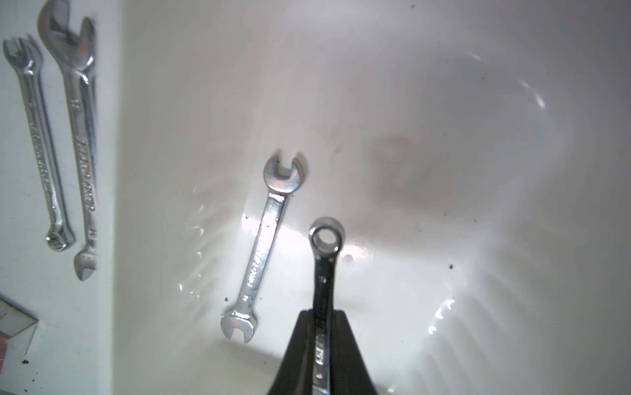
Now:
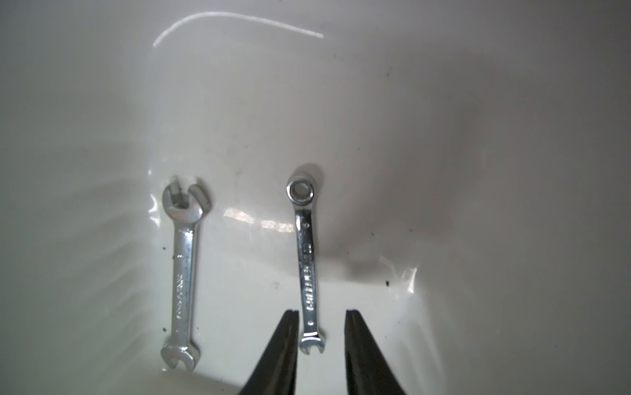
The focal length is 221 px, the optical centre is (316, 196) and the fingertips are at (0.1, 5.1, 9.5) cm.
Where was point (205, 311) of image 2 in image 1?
[273, 281]
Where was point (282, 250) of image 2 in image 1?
[360, 226]
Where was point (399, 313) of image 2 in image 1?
[446, 304]
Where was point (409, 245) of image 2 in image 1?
[476, 231]
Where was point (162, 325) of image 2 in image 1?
[226, 294]
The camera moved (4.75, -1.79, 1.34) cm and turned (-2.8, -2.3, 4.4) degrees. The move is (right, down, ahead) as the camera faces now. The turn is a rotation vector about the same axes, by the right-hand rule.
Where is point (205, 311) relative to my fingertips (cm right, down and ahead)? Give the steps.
Match in image 1: (273, 281)
Lens distortion: small
Without the rotation = (273, 281) rotated by (2.8, 2.3, -4.4) degrees = (289, 271)
Parallax in x = 289 − 205 = 84 px
Pixels from centre = 289 − 316 = -27 px
Depth = (focal length × move right − pixels from centre × move ahead) ÷ parallax = (221 × 4.75 − (-27) × 1.34) ÷ 84 = (1049.75 − (-36.18)) ÷ 84 = 1085.93 ÷ 84 = 12.9 cm
Right of the camera ≈ -6.5 cm
Down from the camera ≈ 6.3 cm
Offset = (right, down, depth) − fingertips = (-6.5, 6.3, 12.9) − (0.1, 5.1, 9.5) = (-6.6, 1.2, 3.4) cm
If I closed now, would that point be between the fingertips? no
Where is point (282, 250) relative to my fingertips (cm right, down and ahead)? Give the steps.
Match in image 1: (360, 226)
Lens distortion: small
Without the rotation = (360, 226) rotated by (2.8, 2.3, -4.4) degrees = (371, 211)
Parallax in x = 371 − 282 = 89 px
Pixels from centre = 371 − 316 = 55 px
Depth = (focal length × move right − pixels from centre × move ahead) ÷ parallax = (221 × 4.75 − 55 × 1.34) ÷ 89 = (1049.75 − 73.7) ÷ 89 = 976.05 ÷ 89 = 11.0 cm
Right of the camera ≈ -1.7 cm
Down from the camera ≈ 2.5 cm
Offset = (right, down, depth) − fingertips = (-1.7, 2.5, 11.0) − (0.1, 5.1, 9.5) = (-1.8, -2.6, 1.5) cm
If I closed now, would that point be between the fingertips? no
